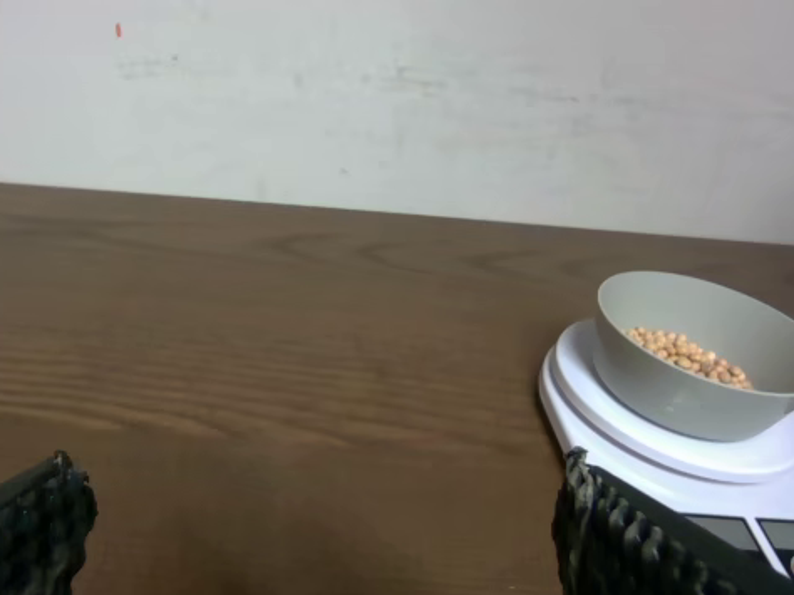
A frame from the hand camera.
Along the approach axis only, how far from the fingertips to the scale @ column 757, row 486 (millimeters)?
144 millimeters
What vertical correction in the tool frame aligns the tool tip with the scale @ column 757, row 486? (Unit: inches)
Down 5.6 inches
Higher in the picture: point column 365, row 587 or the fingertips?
The fingertips
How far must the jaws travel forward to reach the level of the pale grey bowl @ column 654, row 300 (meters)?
0.251 meters
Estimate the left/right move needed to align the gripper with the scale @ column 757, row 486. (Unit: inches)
Right 9.0 inches
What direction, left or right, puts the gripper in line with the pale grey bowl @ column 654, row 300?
Right
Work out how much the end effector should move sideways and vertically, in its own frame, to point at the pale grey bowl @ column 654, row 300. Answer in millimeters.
Right 215 millimeters / down 84 millimeters
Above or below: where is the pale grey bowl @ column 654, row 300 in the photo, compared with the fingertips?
Above
